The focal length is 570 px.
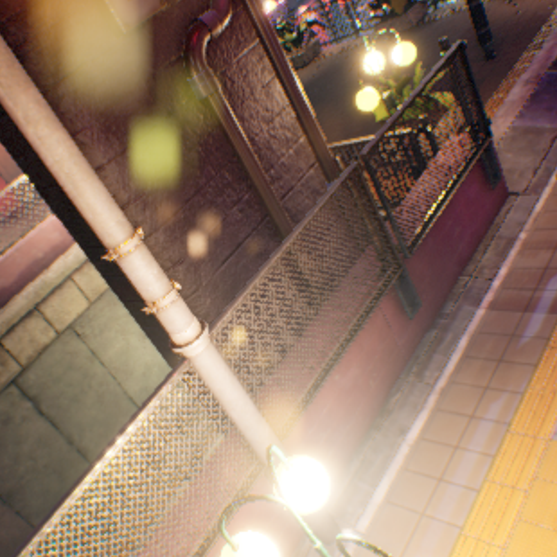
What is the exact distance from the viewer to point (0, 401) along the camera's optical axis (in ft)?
43.0

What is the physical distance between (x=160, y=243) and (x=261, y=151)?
5.73 ft

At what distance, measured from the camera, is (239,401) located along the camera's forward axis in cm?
401

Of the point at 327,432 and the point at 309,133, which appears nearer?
the point at 327,432

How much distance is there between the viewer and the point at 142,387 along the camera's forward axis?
16030 mm

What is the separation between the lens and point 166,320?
3.61m

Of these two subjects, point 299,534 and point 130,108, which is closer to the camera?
point 299,534

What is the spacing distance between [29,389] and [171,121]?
408 inches

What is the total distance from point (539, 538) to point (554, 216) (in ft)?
13.3

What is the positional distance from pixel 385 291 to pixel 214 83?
2613 mm

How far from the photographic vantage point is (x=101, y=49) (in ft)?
16.9

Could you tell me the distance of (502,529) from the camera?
438 centimetres

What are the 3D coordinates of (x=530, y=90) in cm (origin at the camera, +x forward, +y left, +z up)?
(945, -382, 288)

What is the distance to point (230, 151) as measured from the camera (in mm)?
6302

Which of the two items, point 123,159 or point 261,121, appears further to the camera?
point 261,121

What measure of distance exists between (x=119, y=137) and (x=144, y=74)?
2.29 feet

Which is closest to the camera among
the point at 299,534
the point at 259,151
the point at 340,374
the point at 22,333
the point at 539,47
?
the point at 299,534

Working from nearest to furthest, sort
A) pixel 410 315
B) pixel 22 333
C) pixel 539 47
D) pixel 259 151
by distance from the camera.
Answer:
pixel 410 315 < pixel 259 151 < pixel 539 47 < pixel 22 333

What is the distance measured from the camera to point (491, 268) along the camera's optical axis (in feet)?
22.3

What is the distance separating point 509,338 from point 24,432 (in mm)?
11929

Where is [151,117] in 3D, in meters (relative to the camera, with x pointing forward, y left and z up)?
(5.55, 1.26, 1.56)

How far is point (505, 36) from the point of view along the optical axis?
12053mm

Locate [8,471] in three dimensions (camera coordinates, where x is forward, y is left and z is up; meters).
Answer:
(13.24, 6.63, -4.72)
